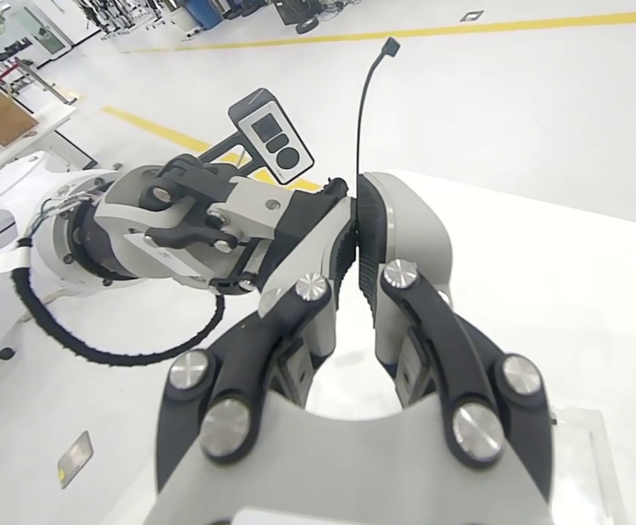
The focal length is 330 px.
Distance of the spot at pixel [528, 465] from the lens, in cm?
Looks like 6.1cm.

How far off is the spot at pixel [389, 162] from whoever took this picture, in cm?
About 156.3cm.

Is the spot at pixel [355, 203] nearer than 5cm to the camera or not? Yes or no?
no

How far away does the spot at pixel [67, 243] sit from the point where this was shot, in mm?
Roughly 208mm.

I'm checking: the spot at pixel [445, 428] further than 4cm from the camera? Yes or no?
yes

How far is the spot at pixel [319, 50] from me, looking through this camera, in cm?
The camera is 261.3cm from the spot at pixel [319, 50].

